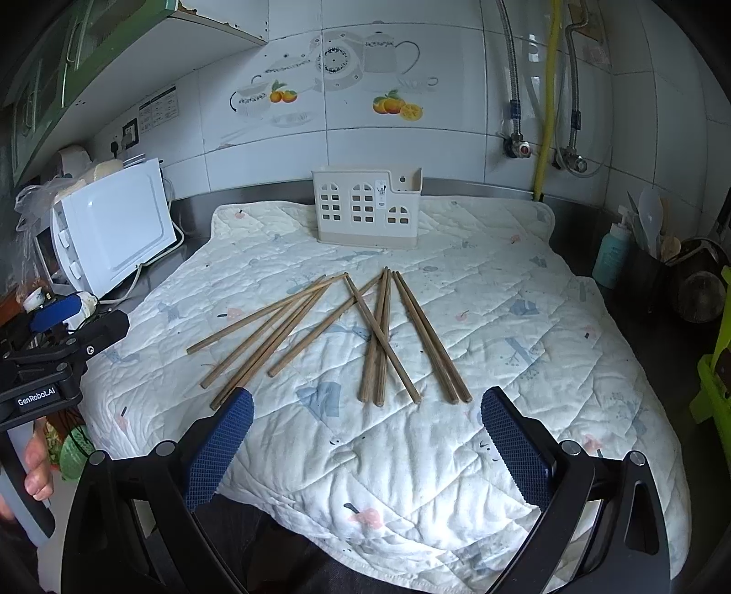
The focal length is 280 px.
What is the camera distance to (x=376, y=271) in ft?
1.402

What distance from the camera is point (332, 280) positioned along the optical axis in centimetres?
40.0

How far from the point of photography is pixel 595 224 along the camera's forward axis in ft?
1.539

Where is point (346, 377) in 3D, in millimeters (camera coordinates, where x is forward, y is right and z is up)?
(259, -18, -62)

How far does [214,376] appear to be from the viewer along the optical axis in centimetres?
25.7

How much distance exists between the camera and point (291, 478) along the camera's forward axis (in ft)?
0.584

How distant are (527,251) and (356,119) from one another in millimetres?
438

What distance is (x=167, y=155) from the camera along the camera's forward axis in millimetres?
548

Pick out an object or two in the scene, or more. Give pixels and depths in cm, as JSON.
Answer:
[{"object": "wooden chopsticks", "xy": [328, 323], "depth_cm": 32.2}, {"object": "cream utensil holder", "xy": [366, 208], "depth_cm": 46.8}]

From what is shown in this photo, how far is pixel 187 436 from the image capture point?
0.069 metres

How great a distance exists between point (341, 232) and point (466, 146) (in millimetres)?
315

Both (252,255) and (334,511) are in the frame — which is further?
(252,255)

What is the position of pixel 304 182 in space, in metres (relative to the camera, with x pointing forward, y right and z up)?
(0.553, -0.129, 0.278)

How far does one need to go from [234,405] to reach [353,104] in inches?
22.98

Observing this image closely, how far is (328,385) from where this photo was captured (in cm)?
25.1

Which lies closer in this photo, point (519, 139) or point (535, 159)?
point (519, 139)

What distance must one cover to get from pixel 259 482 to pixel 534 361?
28.4 centimetres

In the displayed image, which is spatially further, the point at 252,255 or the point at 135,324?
the point at 252,255
